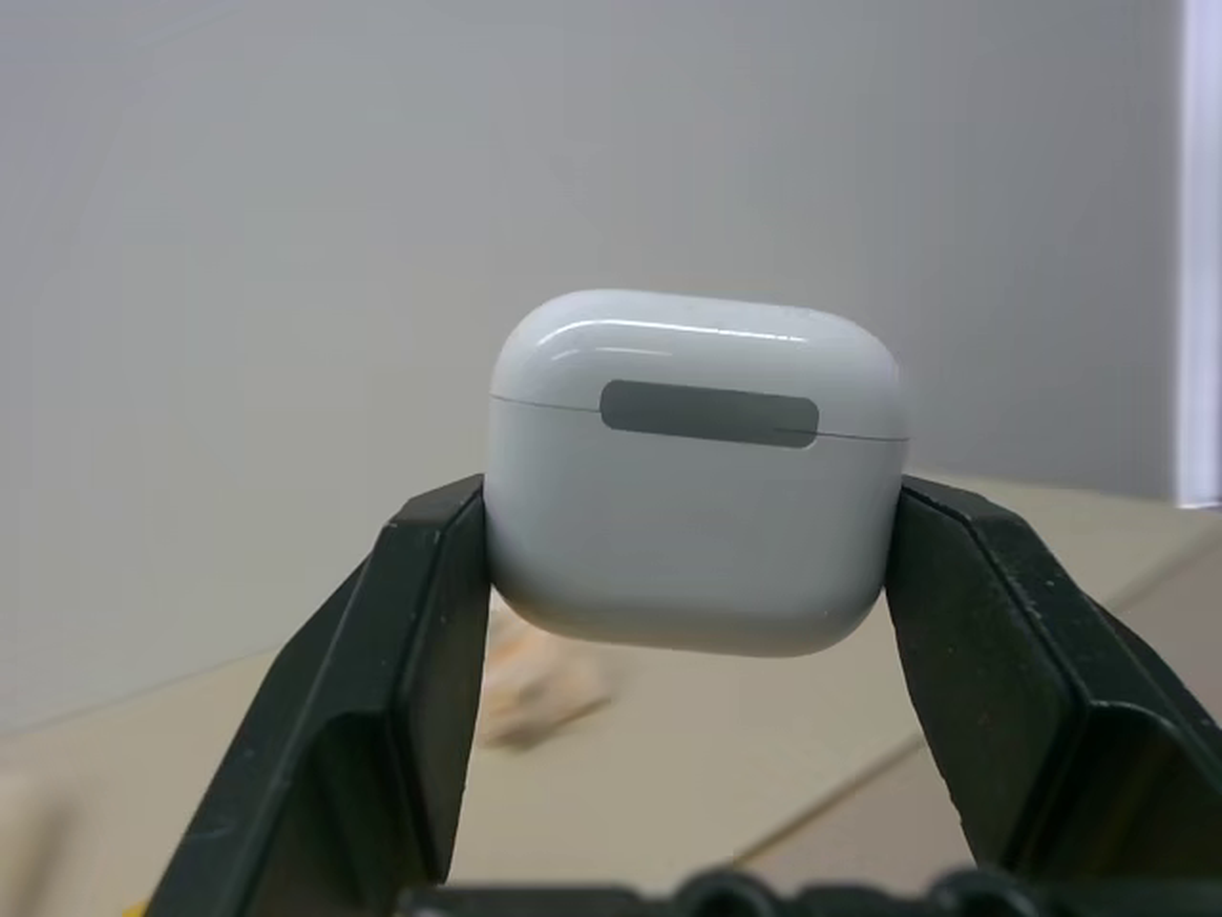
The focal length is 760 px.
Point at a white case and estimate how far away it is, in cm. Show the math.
Location: (697, 453)
Endpoints: (491, 452), (895, 494)
Apparent size = sqrt((895 - 491)^2 + (494 - 452)^2) = 406 px
True size: about 4.7 cm
Depth = focal length * true size / apparent size = 760 * 4.7 / 406 = 8.8 cm
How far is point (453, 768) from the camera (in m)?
0.072
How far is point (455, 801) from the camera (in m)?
0.073
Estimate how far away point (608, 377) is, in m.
0.084
